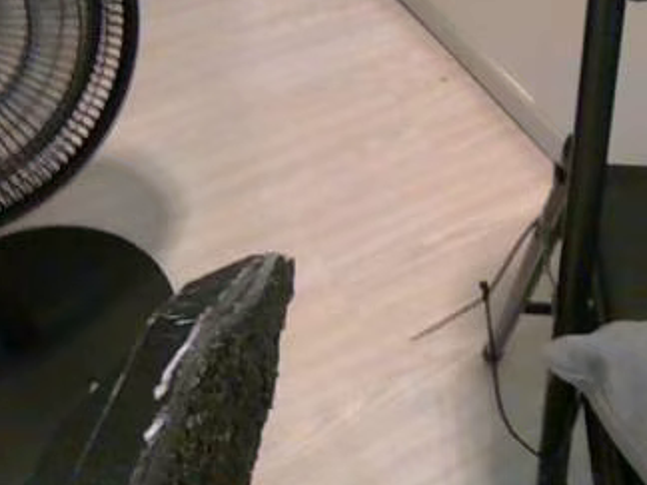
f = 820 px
### From the camera, how far is the spot at (100,450)? Spell it out.
eight centimetres

### How far away does the spot at (68,294) sit from the point where this was shot? Spell it out.
ninety-four centimetres

### What's the depth of the spot at (300,456) in this frame? Spell it out.
eighty-seven centimetres

### Give the 3D distance separating the spot at (610,88) and the spot at (68,294). Spell it out.
sixty-nine centimetres

### What's the distance to the spot at (572,198) from the camera position? Spell it out.
forty-six centimetres

### Estimate how far from the lens the spot at (488,152) is. Spell it out.
one hundred eight centimetres

### Say which is more distant from the camera: the spot at (610,88) or the spot at (330,478).
the spot at (330,478)

### I'd like to know the distance between the spot at (100,450) and the spot at (330,478). Spell it out.
eighty-one centimetres

